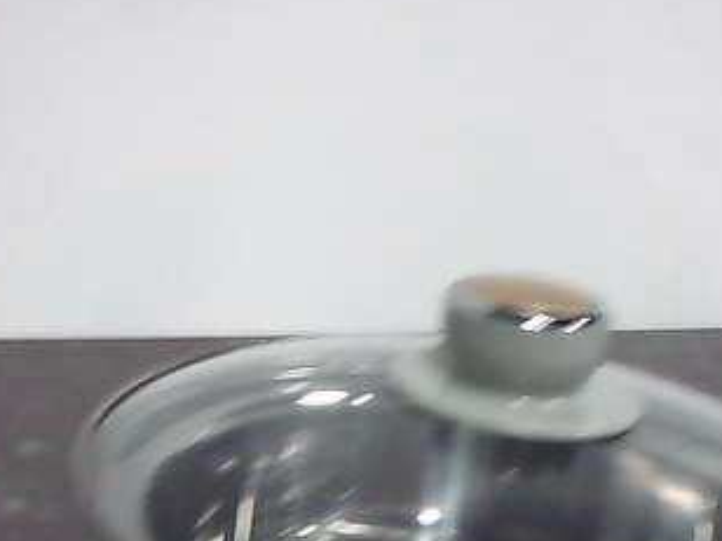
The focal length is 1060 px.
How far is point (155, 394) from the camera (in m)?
0.331
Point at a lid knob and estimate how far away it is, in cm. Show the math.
Position in the image: (523, 333)
Endpoints: (446, 334), (608, 334)
Apparent span = 608 − 446 = 162 px
Real span ≈ 4.3 cm
Distance = focal length × real span / apparent span = 1060 × 4.3 / 162 = 28.1 cm
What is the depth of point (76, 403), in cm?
67.3
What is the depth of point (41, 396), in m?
0.675
